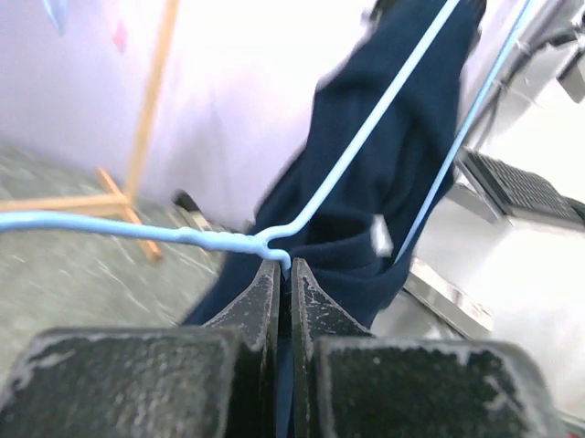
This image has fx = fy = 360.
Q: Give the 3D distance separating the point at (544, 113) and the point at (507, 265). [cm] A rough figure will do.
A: 40
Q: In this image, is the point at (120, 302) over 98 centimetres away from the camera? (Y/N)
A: N.
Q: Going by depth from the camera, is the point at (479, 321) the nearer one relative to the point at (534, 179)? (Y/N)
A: N.
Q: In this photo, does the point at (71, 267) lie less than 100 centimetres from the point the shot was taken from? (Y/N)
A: Y.
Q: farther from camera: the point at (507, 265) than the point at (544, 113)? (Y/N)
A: Y.
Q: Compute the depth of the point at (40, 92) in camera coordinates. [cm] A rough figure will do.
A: 70
